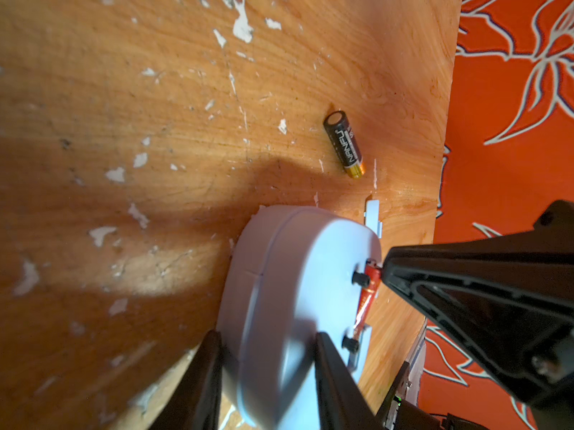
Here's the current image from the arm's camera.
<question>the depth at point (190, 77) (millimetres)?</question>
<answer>About 82 mm</answer>
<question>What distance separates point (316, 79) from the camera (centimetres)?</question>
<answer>About 14.1 cm</answer>
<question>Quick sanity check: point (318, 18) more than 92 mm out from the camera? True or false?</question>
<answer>True</answer>
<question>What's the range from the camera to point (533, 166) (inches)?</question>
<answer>About 19.5 in</answer>
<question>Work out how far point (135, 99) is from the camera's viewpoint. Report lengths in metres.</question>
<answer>About 0.070 m</answer>
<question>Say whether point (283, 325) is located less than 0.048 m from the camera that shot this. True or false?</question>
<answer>False</answer>
